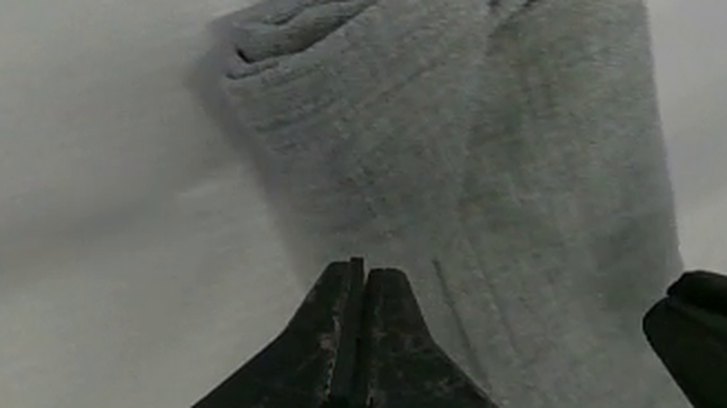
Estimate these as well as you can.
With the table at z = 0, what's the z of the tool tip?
44 mm
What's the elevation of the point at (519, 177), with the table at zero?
19 mm
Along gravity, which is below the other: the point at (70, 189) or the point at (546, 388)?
the point at (70, 189)
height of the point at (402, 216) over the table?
19 mm
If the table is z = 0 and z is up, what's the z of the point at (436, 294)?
16 mm
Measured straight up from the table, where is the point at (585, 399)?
21 mm
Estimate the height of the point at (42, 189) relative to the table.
0 mm
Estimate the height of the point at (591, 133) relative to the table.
22 mm
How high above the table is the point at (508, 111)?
19 mm
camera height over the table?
165 mm
